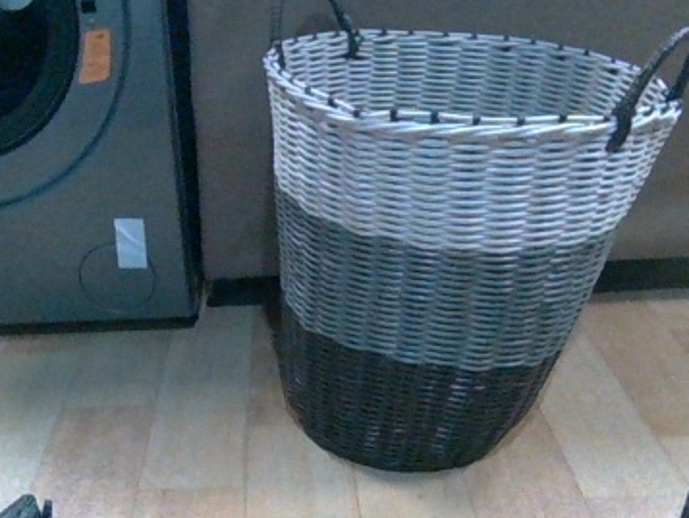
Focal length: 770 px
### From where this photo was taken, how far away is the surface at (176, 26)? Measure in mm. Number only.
956

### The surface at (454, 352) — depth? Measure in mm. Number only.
795

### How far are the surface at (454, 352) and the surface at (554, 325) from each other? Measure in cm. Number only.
10.7

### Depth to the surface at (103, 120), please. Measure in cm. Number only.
95.0

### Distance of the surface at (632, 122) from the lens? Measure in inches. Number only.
28.0

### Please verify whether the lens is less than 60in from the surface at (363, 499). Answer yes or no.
yes

